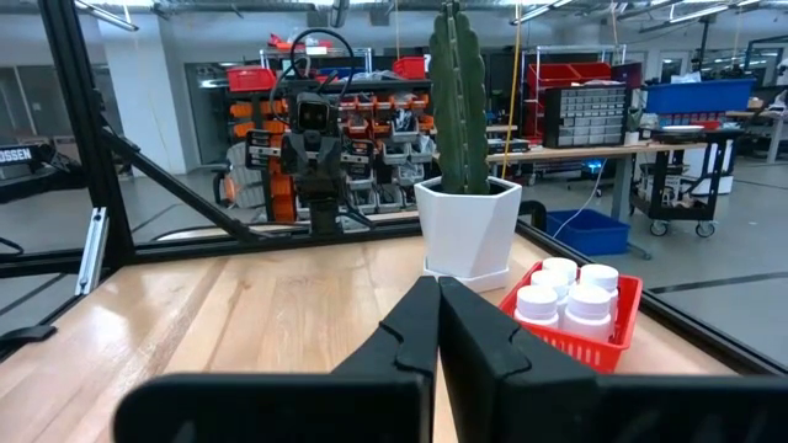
Imagine a barrier running down the left edge of the frame. Which would be nearer to it sideways, the cactus or the cap at 597,275? the cactus
Measuring in pixels up from the bottom edge of the photo, is the cactus at a greater height than the cap at 597,275? yes
Suppose a caption reads 'the cap at 597,275 appears on the right side of the cactus'. Is the caption correct? yes
The red basket at 595,352 lands on which side, left or right, if the image is flipped side-to-side? left
Tearing strips off a print of this image starting at its bottom, which of the cactus or the bottle at 537,299 is torn away first? the bottle
